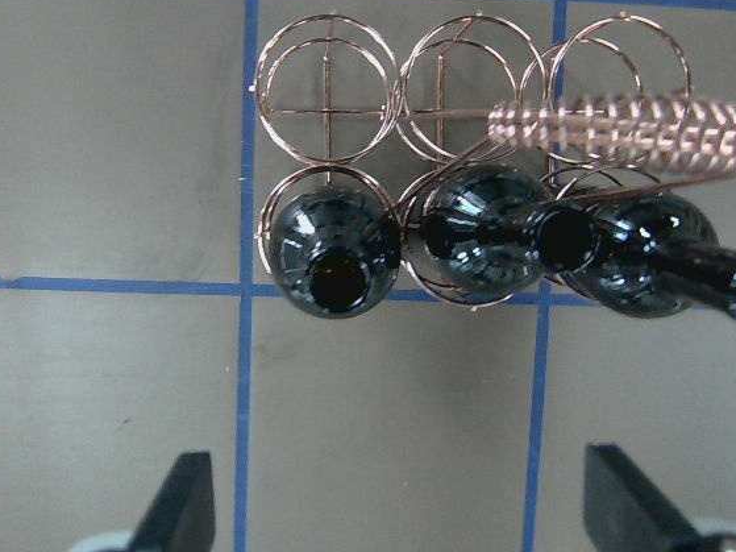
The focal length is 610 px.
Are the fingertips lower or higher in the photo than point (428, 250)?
In the photo, the fingertips appear lower than point (428, 250).

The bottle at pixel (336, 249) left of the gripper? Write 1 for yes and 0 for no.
1

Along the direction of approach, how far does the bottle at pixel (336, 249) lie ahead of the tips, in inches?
The bottle at pixel (336, 249): 2.7 inches.

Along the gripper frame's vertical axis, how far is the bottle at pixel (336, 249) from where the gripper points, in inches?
Move the gripper 1.9 inches up.

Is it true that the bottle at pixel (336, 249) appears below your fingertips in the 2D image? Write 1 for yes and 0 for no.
0.

